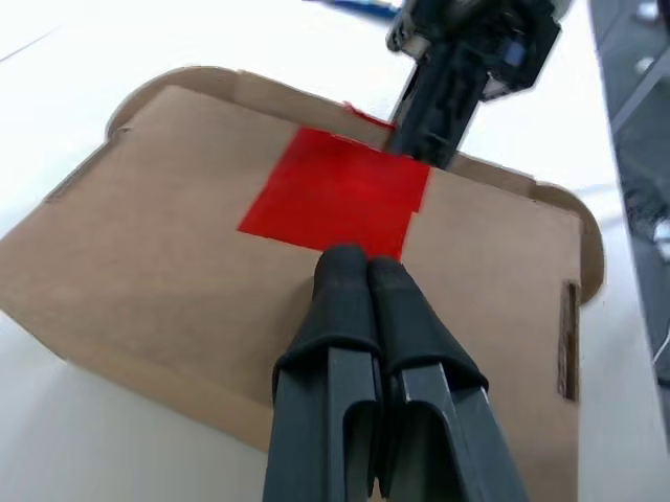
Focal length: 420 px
The camera is separated from the spot at pixel [93, 226] by 108 mm.
The spot at pixel [257, 380] and the spot at pixel [211, 458] differ in depth, and the closer of them is the spot at pixel [257, 380].
The spot at pixel [165, 356] has a depth from the camera of 90 mm.
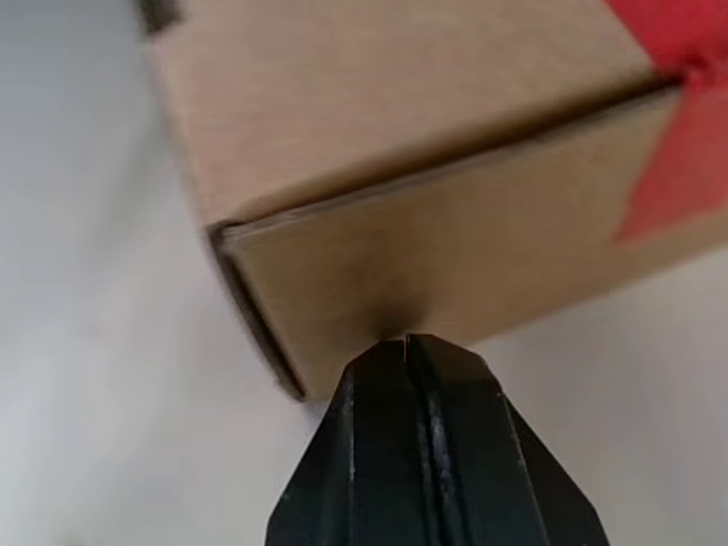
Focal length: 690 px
The camera is separated from the spot at pixel [639, 28] by 66 mm.
The spot at pixel [597, 123] and the spot at pixel [494, 307] differ in depth, and the closer of them is the spot at pixel [597, 123].
The spot at pixel [282, 142] has a depth from the camera of 65 mm.
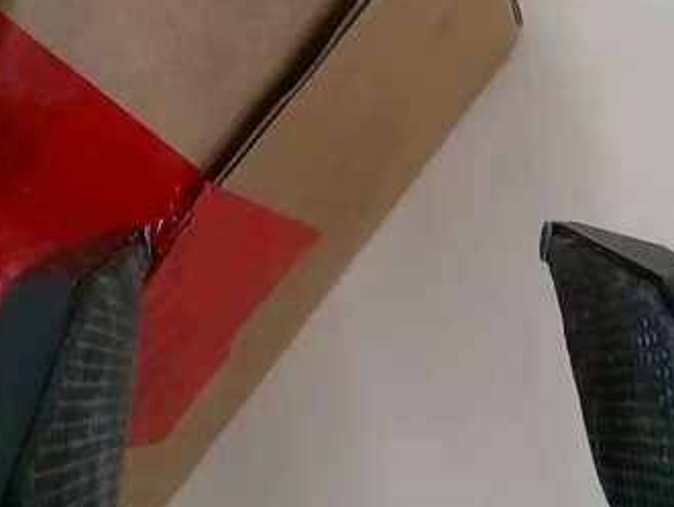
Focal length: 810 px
The camera is separated from the spot at pixel [599, 377] by 90 mm.
The spot at pixel [318, 373] and the spot at pixel [102, 68] differ in depth, and the closer of them is the spot at pixel [102, 68].
The spot at pixel [518, 121] has a depth from the camera of 148 mm.
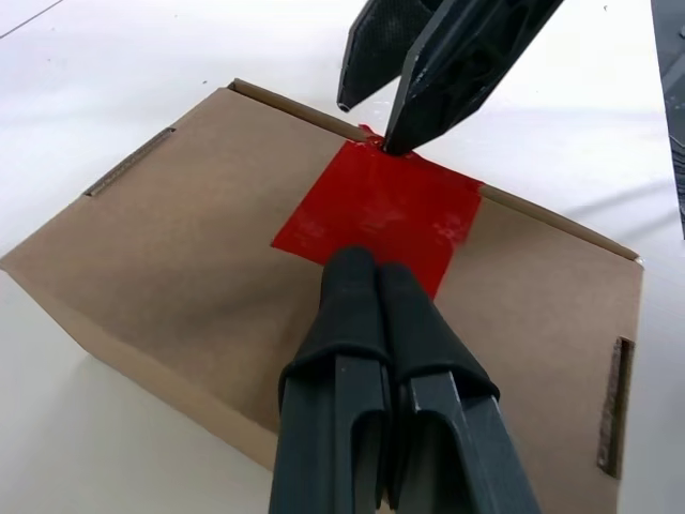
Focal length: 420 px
The camera is separated from the spot at pixel [460, 207] by 131 mm.
The spot at pixel [538, 337] and the spot at pixel [395, 306] differ in depth, and the closer of them is the spot at pixel [395, 306].
The spot at pixel [362, 147] has a depth from the camera of 142 mm.
